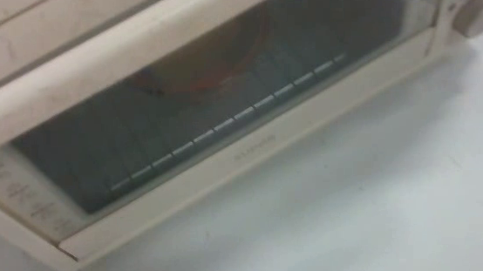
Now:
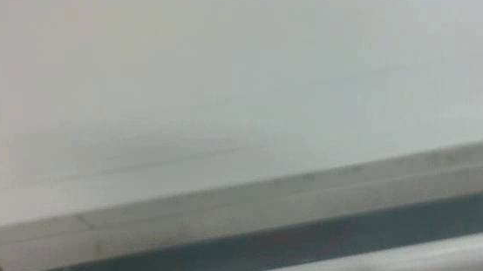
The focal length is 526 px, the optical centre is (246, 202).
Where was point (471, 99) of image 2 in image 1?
out of view
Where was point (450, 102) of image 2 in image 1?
out of view
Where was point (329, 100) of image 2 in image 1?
out of view
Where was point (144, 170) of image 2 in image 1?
out of view
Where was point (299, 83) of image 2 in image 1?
out of view
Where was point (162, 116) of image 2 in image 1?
out of view
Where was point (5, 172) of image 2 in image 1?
out of view
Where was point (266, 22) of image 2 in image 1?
out of view
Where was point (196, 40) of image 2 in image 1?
out of view
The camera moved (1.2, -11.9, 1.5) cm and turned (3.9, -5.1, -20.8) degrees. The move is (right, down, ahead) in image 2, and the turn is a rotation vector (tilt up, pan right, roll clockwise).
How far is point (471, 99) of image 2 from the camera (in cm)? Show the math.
Match in image 1: out of view, so can't triangulate
Estimated depth ≈ 27.3 cm
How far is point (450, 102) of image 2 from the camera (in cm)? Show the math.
Match in image 1: out of view, so can't triangulate
Estimated depth ≈ 27.3 cm
